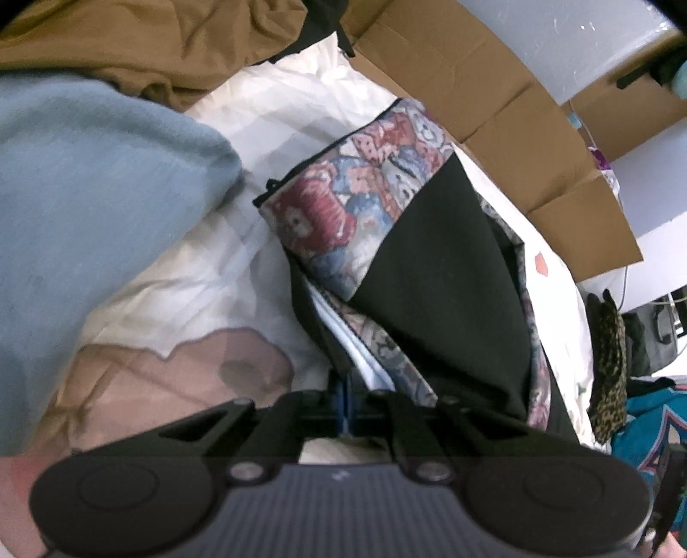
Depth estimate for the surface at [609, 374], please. 43.4 cm
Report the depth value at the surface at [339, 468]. 5.8 cm
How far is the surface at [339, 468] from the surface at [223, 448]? 3.0 cm
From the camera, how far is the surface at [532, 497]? 4.3 cm
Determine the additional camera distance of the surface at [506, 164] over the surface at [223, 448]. 44.1 cm
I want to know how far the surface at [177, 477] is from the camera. 5.1 cm
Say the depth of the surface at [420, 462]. 5.9 cm
